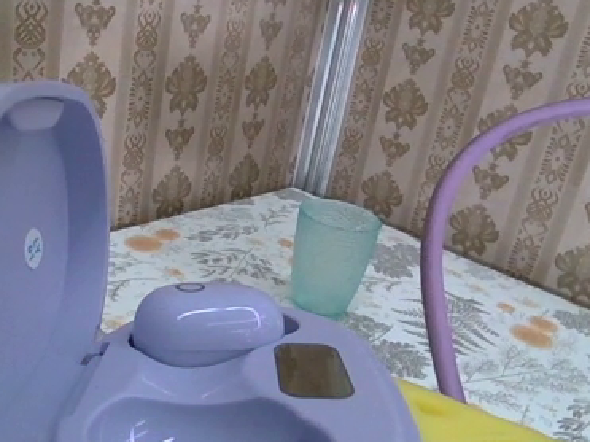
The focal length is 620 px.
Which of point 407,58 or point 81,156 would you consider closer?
point 81,156

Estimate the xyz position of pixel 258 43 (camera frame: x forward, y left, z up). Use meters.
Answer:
(0.796, 0.048, 0.231)

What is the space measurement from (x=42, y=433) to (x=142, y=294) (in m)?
0.517

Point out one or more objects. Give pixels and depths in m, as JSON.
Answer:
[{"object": "open lilac charging case", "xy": [186, 430], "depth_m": 0.068}]

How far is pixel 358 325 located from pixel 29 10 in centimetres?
41.9

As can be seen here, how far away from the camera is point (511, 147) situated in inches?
32.44

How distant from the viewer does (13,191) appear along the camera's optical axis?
73 mm

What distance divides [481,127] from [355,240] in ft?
1.205

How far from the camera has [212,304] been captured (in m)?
0.083

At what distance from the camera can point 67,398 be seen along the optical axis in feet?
0.233

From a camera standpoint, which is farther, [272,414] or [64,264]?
[64,264]

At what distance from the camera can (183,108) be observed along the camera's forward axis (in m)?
0.727

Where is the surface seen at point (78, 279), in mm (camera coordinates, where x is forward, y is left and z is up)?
(94, 34, -9)

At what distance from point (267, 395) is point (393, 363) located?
0.503 metres

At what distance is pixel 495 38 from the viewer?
80.8 centimetres

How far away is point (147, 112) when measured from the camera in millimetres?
679

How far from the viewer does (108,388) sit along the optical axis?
0.228 feet

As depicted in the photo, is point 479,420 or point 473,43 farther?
point 473,43
